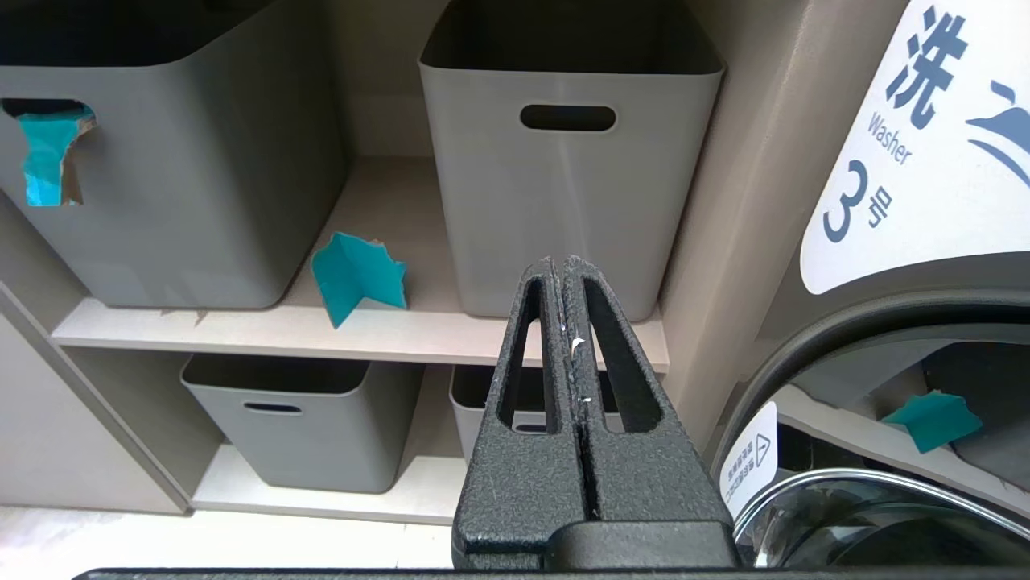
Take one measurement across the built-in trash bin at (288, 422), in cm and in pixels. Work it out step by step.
True span ≈ 29.7 cm
Endpoints: (213, 419), (408, 428)
Span in the image = √((408 - 213)² + (428 - 419)²) = 195 px
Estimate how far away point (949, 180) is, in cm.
18.4
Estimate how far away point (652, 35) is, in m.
0.673
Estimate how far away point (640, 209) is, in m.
0.499
